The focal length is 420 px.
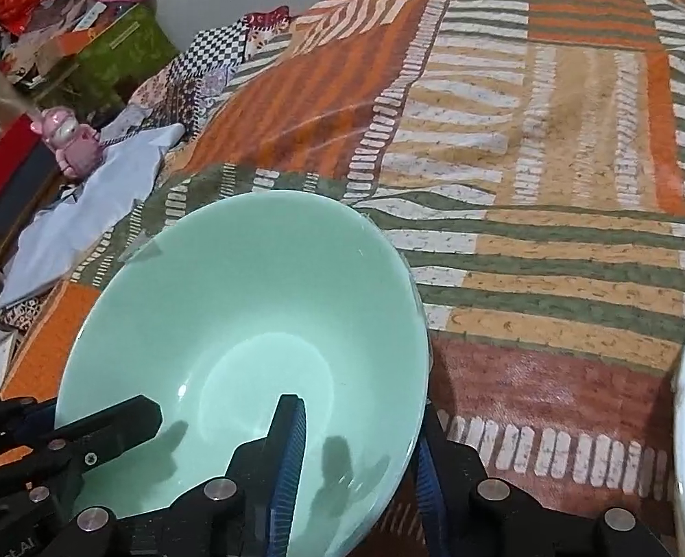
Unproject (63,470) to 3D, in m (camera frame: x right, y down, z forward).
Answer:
(-0.087, 0.057, 0.101)

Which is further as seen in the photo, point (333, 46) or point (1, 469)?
point (333, 46)

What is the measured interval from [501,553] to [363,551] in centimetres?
8.2

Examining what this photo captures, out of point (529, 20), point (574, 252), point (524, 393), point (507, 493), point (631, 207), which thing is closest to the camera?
point (507, 493)

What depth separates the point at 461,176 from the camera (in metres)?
0.243

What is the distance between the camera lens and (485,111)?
257mm

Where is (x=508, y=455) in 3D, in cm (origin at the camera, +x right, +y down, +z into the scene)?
(5.6, 5.9, 12.6)

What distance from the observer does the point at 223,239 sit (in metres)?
0.169

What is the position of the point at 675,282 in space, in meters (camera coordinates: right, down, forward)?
(0.141, -0.001, 0.139)

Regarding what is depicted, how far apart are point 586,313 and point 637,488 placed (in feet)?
0.232

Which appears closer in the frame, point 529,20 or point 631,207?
point 631,207

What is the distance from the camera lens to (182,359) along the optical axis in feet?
0.575

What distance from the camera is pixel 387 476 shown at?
0.090 metres

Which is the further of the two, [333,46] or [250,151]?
[333,46]

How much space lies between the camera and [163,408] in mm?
167

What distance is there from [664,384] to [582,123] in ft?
0.593

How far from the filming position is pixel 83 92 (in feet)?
3.902

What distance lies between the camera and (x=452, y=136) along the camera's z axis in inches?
10.04

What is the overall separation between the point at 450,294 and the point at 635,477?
0.348 ft

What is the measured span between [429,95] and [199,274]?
0.668 feet

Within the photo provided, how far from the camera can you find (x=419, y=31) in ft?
1.043

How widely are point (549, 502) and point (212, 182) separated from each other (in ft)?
0.924

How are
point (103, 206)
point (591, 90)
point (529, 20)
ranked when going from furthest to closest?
point (103, 206) > point (529, 20) > point (591, 90)
